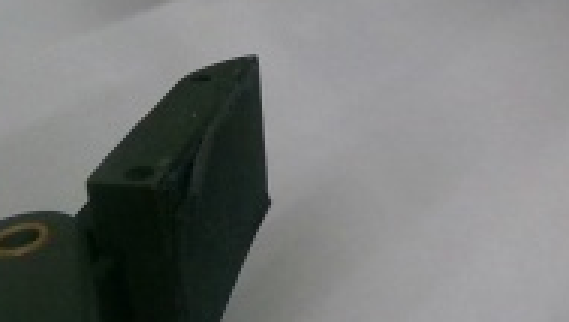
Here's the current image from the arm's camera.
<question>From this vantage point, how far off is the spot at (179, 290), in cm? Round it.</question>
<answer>7 cm</answer>
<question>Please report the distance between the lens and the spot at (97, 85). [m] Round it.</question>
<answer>0.15 m</answer>
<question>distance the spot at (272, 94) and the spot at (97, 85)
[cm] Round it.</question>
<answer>4 cm</answer>
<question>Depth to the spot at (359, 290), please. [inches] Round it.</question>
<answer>5 in</answer>
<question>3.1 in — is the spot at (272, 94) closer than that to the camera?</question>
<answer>no</answer>
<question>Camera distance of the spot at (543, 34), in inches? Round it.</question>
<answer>7 in</answer>
